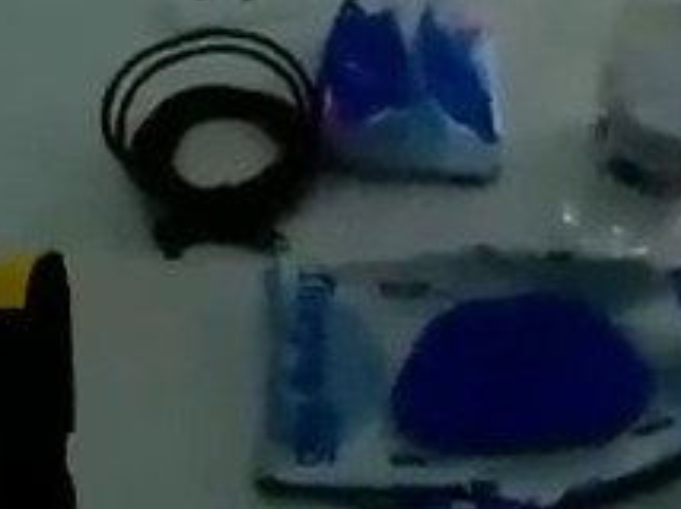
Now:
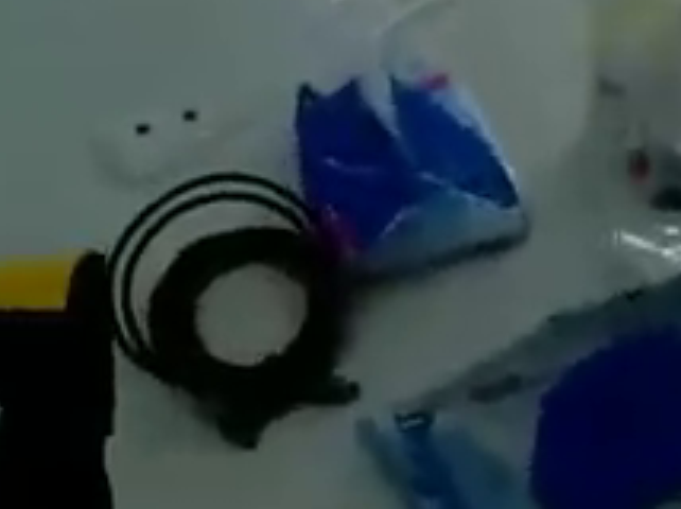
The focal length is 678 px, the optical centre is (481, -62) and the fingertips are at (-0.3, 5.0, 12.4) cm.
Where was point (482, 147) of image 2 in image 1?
[482, 95]
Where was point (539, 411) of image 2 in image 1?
[429, 323]
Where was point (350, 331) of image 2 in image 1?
[304, 200]
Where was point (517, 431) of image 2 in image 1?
[403, 330]
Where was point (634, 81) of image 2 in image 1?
[625, 62]
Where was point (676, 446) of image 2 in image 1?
[543, 409]
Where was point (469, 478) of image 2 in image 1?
[340, 351]
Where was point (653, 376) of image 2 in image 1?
[550, 340]
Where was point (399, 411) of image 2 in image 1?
[306, 269]
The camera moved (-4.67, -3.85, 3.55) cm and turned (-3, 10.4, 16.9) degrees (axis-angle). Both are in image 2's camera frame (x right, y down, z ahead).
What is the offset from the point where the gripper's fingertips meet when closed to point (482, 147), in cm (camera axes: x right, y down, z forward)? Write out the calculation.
In image 1: (482, 95)
Lens distortion: small
With the camera's turn undone = (482, 95) rotated by (3, -10.4, -16.9) degrees = (401, 71)
Shift in x = 401 - 482 = -81 px
Pixels from centre = 401 - 481 = -80 px
Depth = (focal length * move right - pixels from centre * move ahead) / shift = (678 * (-4.67) - (-80) * 3.55) / (-81) = (-3166.26 - (-284)) / (-81) = -2882.26 / (-81) = 35.6 cm
Right of the camera ≈ 0.0 cm
Down from the camera ≈ 11.4 cm
From the fingertips = (right, down, depth) - fingertips = (0.0, 11.4, 35.6) - (-0.3, 5.0, 12.4) = (0.3, 6.4, 23.2) cm
Would closing now pinch that exact spot? no
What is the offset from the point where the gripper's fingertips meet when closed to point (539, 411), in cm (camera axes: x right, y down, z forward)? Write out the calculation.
In image 1: (429, 323)
Lens distortion: noticeable, but triangulation still works here
With the camera's turn undone = (429, 323) rotated by (3, -10.4, -16.9) degrees = (417, 299)
Shift in x = 417 - 539 = -122 px
Pixels from centre = 417 - 481 = -64 px
Depth = (focal length * move right - pixels from centre * move ahead) / shift = (678 * (-4.67) - (-64) * 3.55) / (-122) = (-3166.26 - (-227.2)) / (-122) = -2939.06 / (-122) = 24.1 cm
Right of the camera ≈ 2.5 cm
Down from the camera ≈ 20.5 cm
From the fingertips = (right, down, depth) - fingertips = (2.5, 20.5, 24.1) - (-0.3, 5.0, 12.4) = (2.8, 15.5, 11.7) cm
Would closing now pinch that exact spot? no
